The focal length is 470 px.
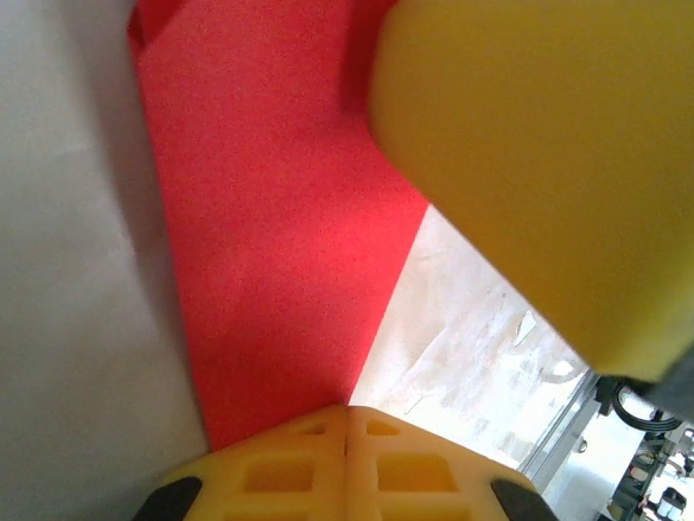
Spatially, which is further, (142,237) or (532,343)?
(532,343)

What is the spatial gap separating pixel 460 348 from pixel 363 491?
7.1 cm

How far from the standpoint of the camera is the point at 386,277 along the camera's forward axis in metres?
0.081

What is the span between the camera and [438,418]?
0.432 ft

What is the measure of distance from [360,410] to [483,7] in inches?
2.76

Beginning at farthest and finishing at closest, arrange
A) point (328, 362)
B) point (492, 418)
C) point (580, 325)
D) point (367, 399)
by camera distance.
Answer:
point (492, 418)
point (367, 399)
point (328, 362)
point (580, 325)

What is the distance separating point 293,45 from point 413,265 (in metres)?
0.055

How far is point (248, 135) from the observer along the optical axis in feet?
0.171

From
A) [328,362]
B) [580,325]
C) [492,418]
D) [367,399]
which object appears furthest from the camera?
[492,418]

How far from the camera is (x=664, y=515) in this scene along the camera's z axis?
313.6cm

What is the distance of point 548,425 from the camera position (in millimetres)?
240

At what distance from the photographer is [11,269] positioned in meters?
0.044

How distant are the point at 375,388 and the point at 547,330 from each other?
0.352 feet

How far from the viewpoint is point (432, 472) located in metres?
0.072

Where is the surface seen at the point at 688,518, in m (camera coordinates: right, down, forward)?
(2.255, 1.698, 3.084)

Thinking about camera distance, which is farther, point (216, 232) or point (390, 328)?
point (390, 328)

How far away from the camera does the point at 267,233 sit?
60 millimetres

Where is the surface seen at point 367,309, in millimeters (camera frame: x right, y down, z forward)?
(3, 8, 81)

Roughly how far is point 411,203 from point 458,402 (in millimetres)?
84

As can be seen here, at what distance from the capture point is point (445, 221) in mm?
99

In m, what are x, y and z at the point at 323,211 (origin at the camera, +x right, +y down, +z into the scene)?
(-0.003, -0.007, 0.065)

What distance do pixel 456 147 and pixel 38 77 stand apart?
3.8 centimetres
